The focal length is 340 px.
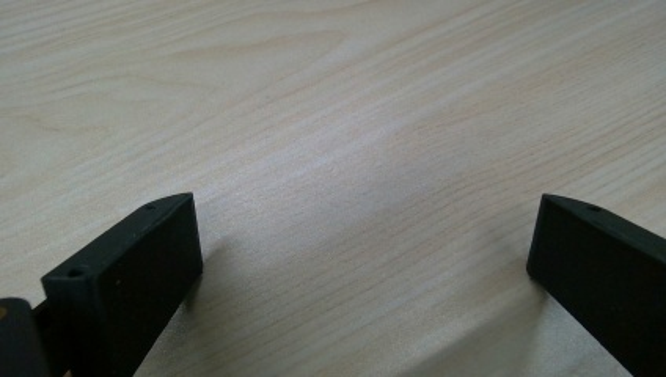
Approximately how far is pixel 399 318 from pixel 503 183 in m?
0.08

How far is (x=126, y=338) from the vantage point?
6.8 centimetres

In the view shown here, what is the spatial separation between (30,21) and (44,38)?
0.063 feet

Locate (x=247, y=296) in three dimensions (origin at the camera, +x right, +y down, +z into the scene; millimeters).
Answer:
(-33, 41, 129)

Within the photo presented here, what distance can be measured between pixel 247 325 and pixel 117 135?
11.0 cm

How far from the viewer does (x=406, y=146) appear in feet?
0.52

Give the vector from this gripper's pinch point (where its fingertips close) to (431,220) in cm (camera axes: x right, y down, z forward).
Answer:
(3.1, 0.6, 2.9)

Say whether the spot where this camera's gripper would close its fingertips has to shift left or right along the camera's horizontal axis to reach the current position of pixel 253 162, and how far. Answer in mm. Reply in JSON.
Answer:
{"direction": "left", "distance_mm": 46}

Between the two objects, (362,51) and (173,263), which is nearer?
(173,263)

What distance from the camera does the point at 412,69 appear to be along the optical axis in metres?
0.18

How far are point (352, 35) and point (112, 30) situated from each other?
0.14m

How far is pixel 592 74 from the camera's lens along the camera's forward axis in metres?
0.18

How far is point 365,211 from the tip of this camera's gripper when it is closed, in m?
0.03

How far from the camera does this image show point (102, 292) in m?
0.06

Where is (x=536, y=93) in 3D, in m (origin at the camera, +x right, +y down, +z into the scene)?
(0.104, -0.049, 0.173)

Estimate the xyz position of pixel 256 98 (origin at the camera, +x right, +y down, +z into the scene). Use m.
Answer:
(-0.038, -0.045, 0.170)

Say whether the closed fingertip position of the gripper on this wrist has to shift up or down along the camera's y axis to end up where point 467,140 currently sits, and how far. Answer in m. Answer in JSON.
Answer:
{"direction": "up", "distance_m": 0.030}

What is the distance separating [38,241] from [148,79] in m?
0.09

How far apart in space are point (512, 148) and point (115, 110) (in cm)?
19.3

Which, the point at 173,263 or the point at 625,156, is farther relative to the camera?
the point at 625,156

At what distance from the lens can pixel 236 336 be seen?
123 millimetres

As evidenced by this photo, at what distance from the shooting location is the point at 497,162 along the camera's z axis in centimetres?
15.6

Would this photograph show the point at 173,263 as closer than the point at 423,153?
Yes

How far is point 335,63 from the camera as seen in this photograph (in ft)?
0.59

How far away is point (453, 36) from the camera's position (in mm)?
190
